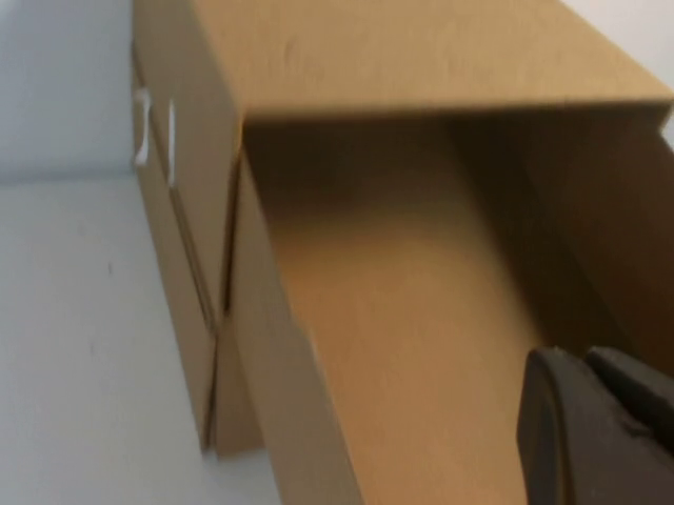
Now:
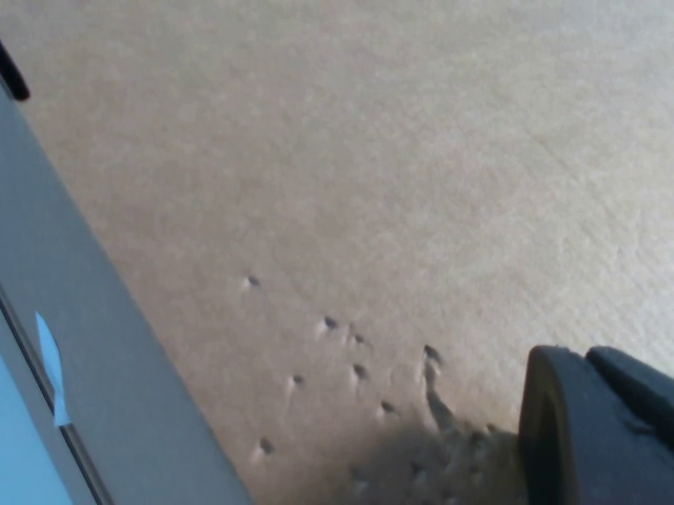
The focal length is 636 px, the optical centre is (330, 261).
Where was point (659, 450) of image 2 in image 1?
on the gripper
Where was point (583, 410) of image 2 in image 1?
on the gripper
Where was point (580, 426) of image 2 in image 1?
on the gripper
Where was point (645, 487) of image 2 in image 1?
on the gripper
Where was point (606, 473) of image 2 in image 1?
on the gripper
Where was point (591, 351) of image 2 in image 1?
on the gripper
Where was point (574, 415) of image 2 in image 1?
on the gripper
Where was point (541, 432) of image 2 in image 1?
on the gripper
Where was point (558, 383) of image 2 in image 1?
on the gripper
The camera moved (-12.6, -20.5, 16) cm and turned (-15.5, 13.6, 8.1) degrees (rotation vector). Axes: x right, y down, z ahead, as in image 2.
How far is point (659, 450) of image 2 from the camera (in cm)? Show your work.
Same point in image 1: it moves with the camera, so can't triangulate
Depth by eye: about 8.2 cm
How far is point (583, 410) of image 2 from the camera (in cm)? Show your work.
Same point in image 1: it moves with the camera, so can't triangulate
Depth by eye: about 9.1 cm
